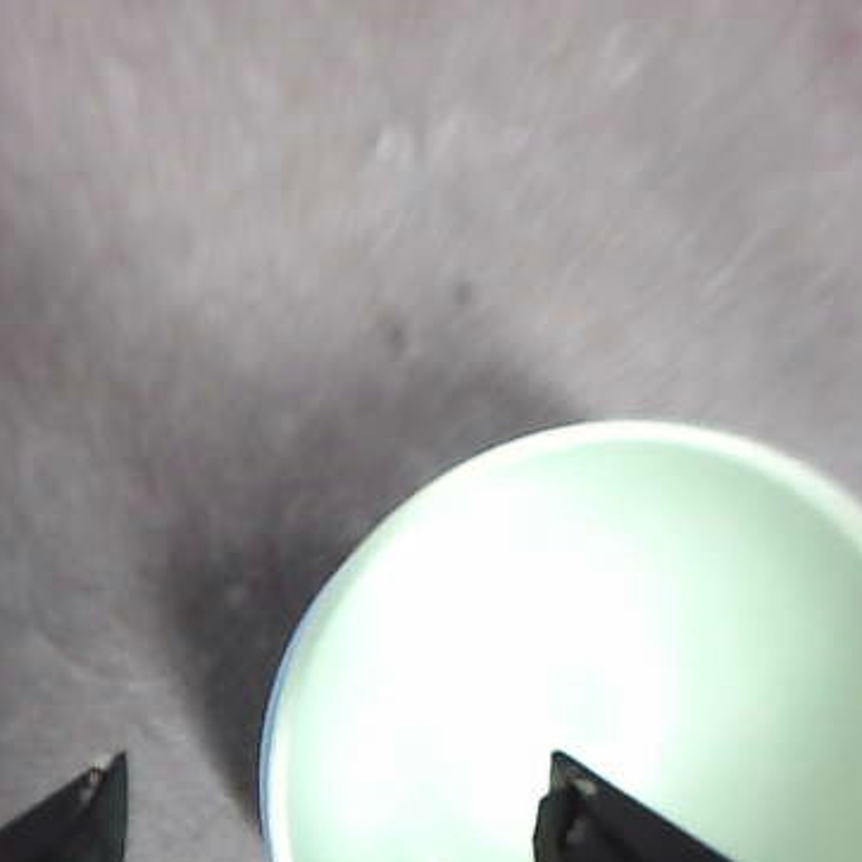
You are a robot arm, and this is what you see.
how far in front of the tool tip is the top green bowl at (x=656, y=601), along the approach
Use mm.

138 millimeters

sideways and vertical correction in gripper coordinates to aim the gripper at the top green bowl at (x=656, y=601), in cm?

Right 8.1 centimeters / down 3.0 centimeters

